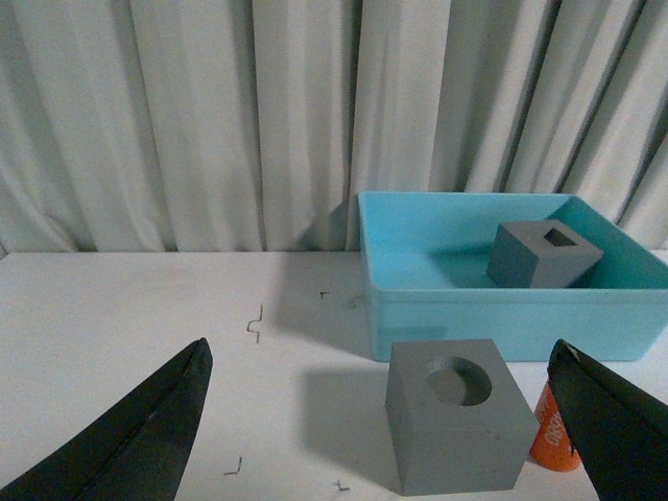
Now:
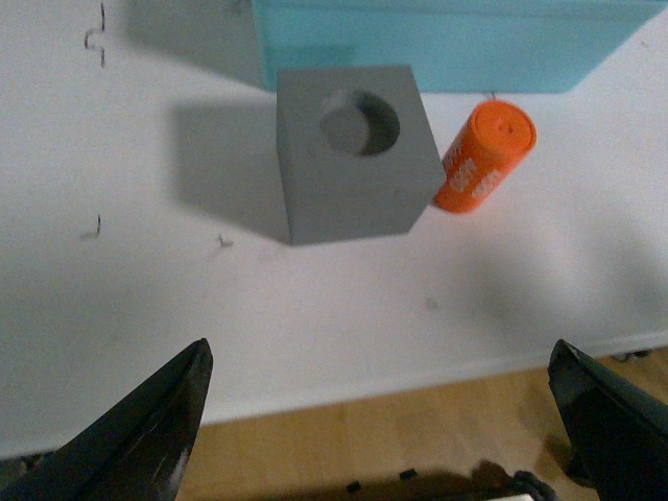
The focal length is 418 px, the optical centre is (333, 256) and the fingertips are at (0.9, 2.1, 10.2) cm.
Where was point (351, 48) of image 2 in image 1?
[443, 328]
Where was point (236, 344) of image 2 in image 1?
out of view
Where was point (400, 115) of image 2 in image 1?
[490, 374]
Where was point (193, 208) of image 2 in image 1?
[316, 455]
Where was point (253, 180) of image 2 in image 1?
[366, 432]
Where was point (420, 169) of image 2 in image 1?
[515, 418]
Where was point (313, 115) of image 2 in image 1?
[421, 373]
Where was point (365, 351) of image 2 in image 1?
out of view
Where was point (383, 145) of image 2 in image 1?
[479, 398]
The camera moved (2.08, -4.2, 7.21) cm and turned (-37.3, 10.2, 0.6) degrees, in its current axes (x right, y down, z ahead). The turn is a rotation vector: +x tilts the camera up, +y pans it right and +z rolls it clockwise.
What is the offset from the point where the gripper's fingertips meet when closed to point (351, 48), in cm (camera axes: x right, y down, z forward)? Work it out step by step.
Match in image 1: (443, 328)
Lens distortion: small, but there's too little parallax to triangulate reliably
Depth: about 30.7 cm
Right of the camera = (x - centre x) * depth / focal length = (351 - 333) * 30.7 / 418 = 1.3 cm
Down from the camera = (y - centre y) * depth / focal length = (48 - 256) * 30.7 / 418 = -15.3 cm
Offset = (right, down, depth) - fingertips = (1.3, -15.3, 30.7) - (0.9, 2.1, 10.2) = (0.4, -17.4, 20.5) cm
If I closed now, would that point be between the fingertips? no
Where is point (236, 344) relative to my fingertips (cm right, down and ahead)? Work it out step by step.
Match in image 1: out of view, so can't triangulate
Depth: about 26.8 cm
Right of the camera = (x - centre x) * depth / focal length = (236 - 333) * 26.8 / 418 = -6.2 cm
Down from the camera = (y - centre y) * depth / focal length = (344 - 256) * 26.8 / 418 = 5.6 cm
Offset = (right, down, depth) - fingertips = (-6.2, 5.6, 26.8) - (0.9, 2.1, 10.2) = (-7.1, 3.5, 16.6) cm
If I closed now, would that point be between the fingertips? no
